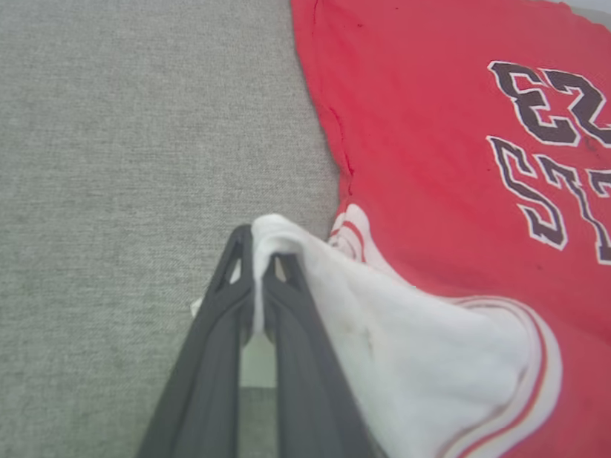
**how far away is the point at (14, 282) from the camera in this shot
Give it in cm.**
12.4 centimeters

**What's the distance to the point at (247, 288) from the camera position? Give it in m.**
0.078 meters

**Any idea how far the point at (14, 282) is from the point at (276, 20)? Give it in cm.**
22.6 centimeters

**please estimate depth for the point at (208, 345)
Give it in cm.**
6.5 centimeters

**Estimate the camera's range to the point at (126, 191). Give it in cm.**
15.0 centimeters

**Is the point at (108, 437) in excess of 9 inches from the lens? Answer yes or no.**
no

